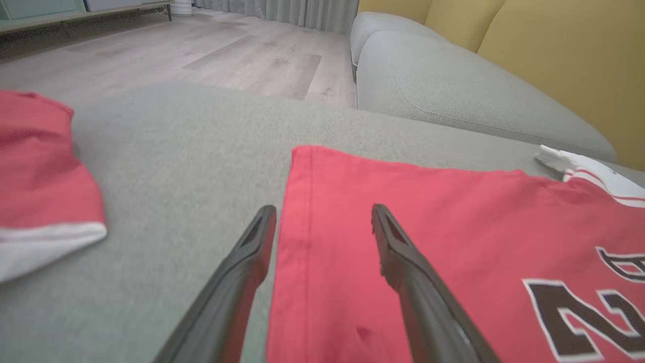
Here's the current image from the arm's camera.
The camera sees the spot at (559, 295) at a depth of 0.14 m.
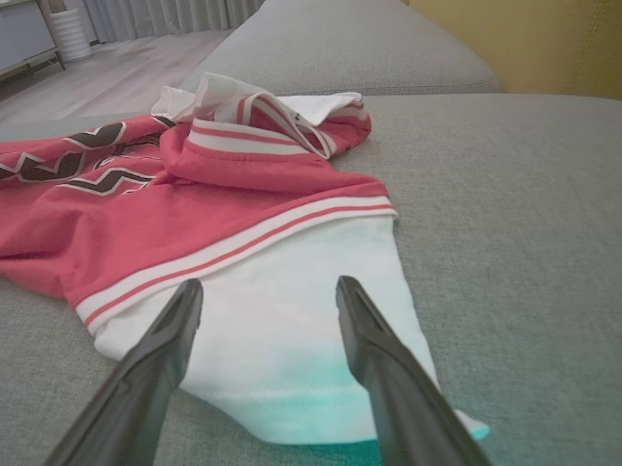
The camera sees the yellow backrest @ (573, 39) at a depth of 0.47 m.
